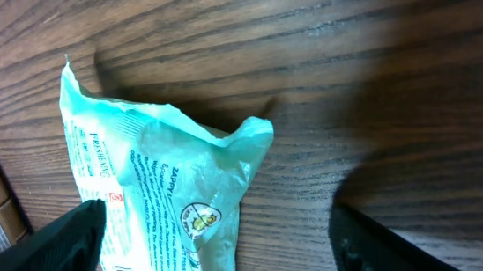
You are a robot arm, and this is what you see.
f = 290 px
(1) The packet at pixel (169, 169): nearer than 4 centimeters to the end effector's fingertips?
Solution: Yes.
